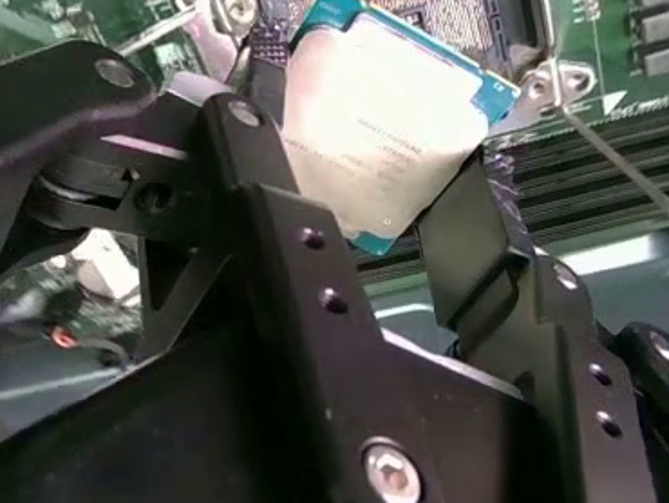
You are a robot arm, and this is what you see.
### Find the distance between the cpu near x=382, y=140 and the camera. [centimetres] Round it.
approximately 15 cm

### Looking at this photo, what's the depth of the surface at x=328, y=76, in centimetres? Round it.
approximately 14 cm

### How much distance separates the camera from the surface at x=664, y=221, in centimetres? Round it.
approximately 23 cm

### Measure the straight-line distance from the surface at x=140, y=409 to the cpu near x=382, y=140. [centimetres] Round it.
approximately 9 cm

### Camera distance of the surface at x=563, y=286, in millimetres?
approximately 120 mm

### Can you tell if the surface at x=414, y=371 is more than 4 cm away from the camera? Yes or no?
yes

